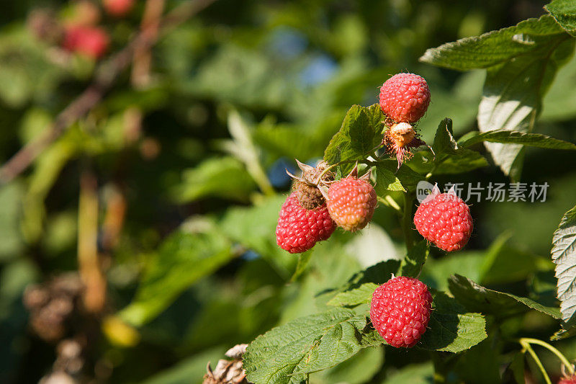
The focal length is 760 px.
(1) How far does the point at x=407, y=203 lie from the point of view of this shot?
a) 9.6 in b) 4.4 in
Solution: a)
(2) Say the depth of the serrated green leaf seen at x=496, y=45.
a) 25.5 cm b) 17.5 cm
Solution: a)
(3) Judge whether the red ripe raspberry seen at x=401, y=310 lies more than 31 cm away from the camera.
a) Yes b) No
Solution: b)
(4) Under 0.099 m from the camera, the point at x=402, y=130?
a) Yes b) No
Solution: b)
